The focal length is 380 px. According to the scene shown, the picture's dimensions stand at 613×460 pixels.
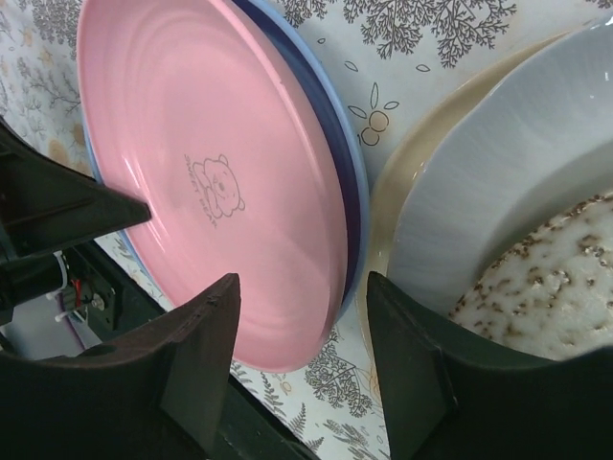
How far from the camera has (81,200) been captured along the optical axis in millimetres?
236

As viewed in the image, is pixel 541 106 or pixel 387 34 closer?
pixel 541 106

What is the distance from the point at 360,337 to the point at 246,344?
65 mm

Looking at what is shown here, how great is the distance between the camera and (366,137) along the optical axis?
0.580ft

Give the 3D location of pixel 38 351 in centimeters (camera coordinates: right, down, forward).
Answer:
(-43.5, 19.0, 60.4)

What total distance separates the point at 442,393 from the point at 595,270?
0.08m

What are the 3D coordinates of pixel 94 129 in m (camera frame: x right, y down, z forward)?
(-0.133, -0.065, 0.233)

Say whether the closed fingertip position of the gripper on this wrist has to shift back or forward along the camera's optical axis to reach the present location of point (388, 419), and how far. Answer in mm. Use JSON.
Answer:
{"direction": "back", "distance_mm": 38}

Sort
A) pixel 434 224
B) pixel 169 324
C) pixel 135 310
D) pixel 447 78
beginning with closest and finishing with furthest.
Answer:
pixel 169 324 < pixel 434 224 < pixel 447 78 < pixel 135 310

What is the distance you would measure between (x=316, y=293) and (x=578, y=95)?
11.8 centimetres

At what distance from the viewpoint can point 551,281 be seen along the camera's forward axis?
0.12m

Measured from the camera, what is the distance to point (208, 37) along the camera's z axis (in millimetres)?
164

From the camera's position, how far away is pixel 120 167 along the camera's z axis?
0.25m

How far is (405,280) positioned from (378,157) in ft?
0.22

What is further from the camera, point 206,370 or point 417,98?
point 417,98

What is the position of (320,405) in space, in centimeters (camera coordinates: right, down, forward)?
(0.9, 11.7, 25.5)

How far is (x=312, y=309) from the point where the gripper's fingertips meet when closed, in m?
0.03

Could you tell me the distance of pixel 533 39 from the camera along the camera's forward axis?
131 millimetres

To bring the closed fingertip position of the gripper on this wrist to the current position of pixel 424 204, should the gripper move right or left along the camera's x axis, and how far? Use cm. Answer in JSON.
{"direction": "right", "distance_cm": 4.1}

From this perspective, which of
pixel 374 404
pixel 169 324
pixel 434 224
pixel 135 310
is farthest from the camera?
pixel 135 310

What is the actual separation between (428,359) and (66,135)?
0.37m

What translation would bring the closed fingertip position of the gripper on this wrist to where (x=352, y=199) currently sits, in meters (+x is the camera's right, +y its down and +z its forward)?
(0.021, -0.034, 0.008)

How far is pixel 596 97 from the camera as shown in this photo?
0.308 feet

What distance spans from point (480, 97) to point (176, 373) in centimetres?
13.6

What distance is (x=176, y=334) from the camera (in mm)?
85

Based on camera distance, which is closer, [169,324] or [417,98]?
[169,324]

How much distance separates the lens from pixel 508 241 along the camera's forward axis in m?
0.12
